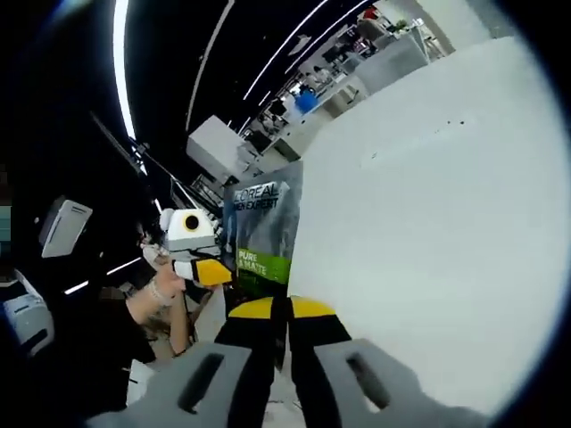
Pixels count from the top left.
Query: Estimate the true distance between the surface at (268, 153) and the surface at (328, 294).
A) 355.5 centimeters
B) 613.0 centimeters
C) 1056.8 centimeters
Result: A
Query: Tell me the distance from the viewpoint to the surface at (341, 156).
A) 52.4 centimeters
B) 222.4 centimeters
C) 84.9 centimeters
D) 137.4 centimeters
Result: A
Query: What's the camera depth reading for the surface at (268, 153)?
A) 353.5 centimeters
B) 188.2 centimeters
Result: A
Query: How much distance separates the camera from the surface at (184, 147)?
A) 1748.9 centimeters
B) 886.8 centimeters
C) 449.7 centimeters
D) 3448.9 centimeters
Result: C
